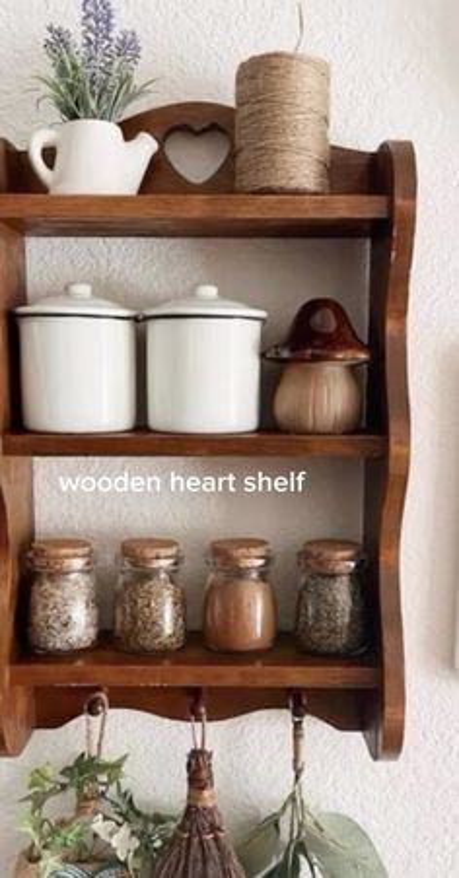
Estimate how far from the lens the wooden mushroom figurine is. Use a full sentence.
The scene depth at the wooden mushroom figurine is 102.4 cm.
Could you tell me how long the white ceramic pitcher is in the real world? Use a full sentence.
At full length, the white ceramic pitcher measures close to 9.0 cm.
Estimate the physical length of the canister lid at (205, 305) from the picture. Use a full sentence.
The longest side of the canister lid at (205, 305) is approximately 9.3 cm.
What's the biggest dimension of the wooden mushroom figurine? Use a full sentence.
The estimate for the length of the wooden mushroom figurine is 10.3 cm.
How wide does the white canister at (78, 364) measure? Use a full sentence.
The width across the white canister at (78, 364) works out to 8.7 cm.
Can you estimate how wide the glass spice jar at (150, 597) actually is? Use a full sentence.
To grasp the glass spice jar at (150, 597), the gripper must open about 5.4 cm.
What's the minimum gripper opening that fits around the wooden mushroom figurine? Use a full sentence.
A gripper closing on the wooden mushroom figurine needs an opening of about 7.0 cm.
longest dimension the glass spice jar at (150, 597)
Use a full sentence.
The longest visible dimension of the glass spice jar at (150, 597) is 9.0 cm.
